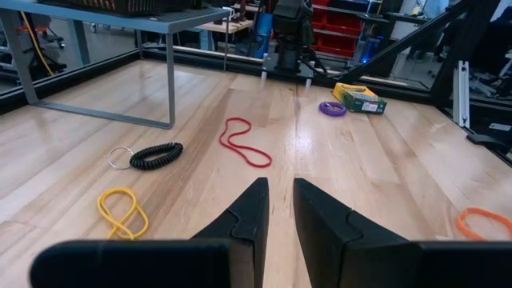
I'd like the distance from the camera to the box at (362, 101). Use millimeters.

499

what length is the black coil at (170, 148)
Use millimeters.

56

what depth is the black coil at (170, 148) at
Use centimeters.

30.8

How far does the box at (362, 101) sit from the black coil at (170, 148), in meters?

0.371

